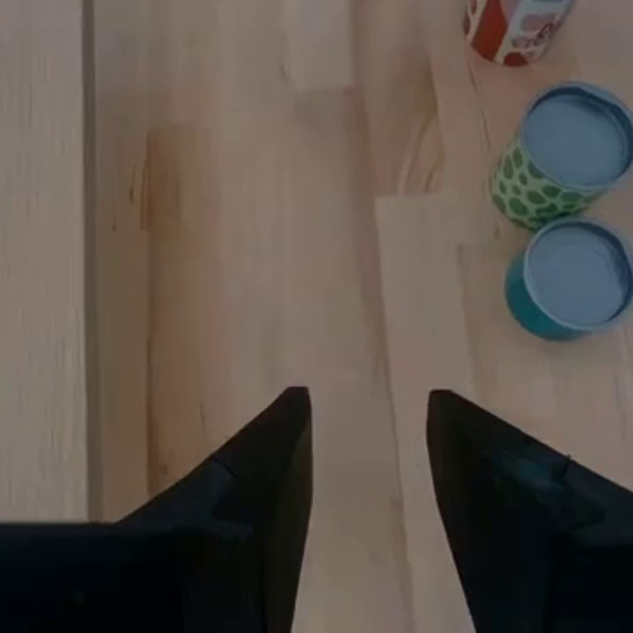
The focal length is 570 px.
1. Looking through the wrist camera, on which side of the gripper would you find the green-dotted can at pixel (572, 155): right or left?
right
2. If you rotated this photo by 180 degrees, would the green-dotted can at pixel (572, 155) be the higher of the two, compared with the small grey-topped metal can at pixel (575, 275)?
no
